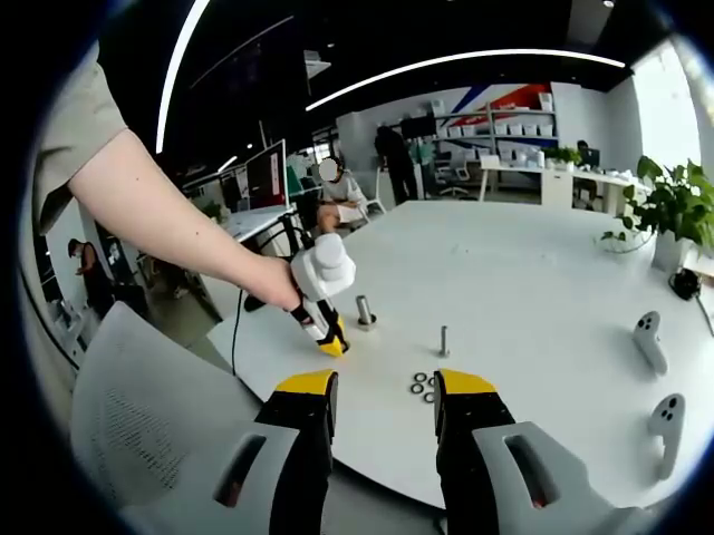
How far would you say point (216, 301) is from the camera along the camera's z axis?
169.2 centimetres

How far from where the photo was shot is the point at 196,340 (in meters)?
1.643

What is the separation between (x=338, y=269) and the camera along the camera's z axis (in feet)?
0.914

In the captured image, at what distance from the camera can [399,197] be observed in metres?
3.730

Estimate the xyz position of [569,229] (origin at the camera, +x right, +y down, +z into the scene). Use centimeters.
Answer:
(68.8, -14.4, 62.0)

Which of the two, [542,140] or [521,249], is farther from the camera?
[542,140]

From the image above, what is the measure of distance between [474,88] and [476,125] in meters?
0.969

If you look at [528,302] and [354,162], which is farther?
[354,162]

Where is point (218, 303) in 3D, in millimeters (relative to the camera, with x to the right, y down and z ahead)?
(-1353, 293, 1702)

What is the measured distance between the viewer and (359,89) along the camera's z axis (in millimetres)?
4534

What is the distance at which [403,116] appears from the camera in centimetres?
483.8

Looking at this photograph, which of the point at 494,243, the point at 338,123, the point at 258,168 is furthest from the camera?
the point at 338,123

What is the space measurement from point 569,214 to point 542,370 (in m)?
0.863

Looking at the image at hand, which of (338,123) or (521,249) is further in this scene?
(338,123)

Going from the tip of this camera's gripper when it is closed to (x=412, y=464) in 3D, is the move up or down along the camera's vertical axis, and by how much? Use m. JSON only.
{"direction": "down", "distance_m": 0.159}

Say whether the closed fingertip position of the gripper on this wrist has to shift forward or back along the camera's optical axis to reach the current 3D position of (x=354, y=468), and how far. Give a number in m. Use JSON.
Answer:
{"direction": "forward", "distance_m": 0.069}

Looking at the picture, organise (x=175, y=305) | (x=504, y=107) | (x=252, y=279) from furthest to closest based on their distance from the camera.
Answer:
(x=504, y=107), (x=175, y=305), (x=252, y=279)

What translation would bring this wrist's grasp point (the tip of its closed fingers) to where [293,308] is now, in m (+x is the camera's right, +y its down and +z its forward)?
(-0.118, -0.005, 0.168)

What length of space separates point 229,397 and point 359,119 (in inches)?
241.10

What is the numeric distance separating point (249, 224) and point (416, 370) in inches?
27.80

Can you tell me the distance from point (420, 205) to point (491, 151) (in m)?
4.472

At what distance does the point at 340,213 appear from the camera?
236.1 cm

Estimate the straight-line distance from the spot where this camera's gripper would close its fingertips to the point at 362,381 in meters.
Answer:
0.219

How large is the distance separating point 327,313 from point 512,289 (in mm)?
363

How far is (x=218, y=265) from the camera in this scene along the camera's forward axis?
0.223 meters

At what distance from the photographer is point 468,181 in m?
4.247

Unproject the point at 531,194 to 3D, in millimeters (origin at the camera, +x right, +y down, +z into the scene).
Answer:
(2965, -1429, 3613)
